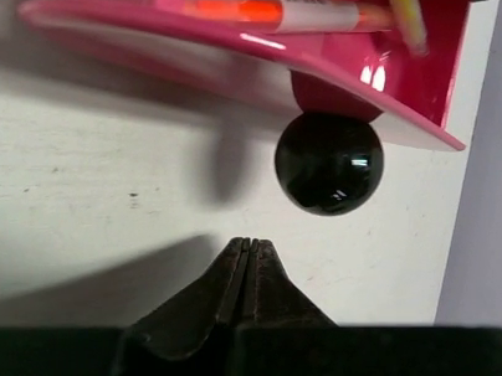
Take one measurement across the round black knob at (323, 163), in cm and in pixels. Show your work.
True size ≈ 3.0 cm
Edges: (275, 163), (383, 163)
Apparent size = 383 - 275 = 108 px
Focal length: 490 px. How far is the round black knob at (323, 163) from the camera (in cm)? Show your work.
Distance from the camera = focal length * true size / apparent size = 490 * 3.0 / 108 = 13.6 cm
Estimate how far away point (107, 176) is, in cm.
11.5
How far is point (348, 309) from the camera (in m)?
0.295
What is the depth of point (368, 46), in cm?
19.4
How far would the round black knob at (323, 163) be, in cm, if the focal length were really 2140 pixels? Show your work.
Distance from the camera = focal length * true size / apparent size = 2140 * 3.0 / 108 = 59.4 cm
